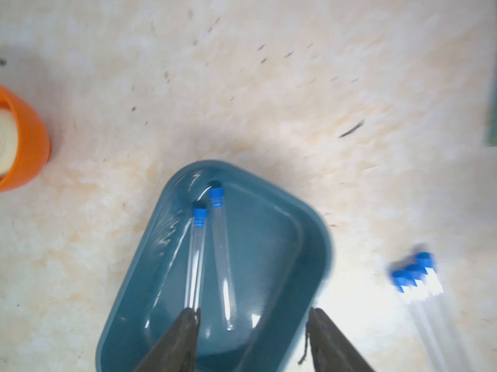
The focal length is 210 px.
the blue basin at (280, 257) lateral side relative to the gripper - right
the blue basin at (280, 257) offset from the fingertips along pointing direction - 0.121 metres
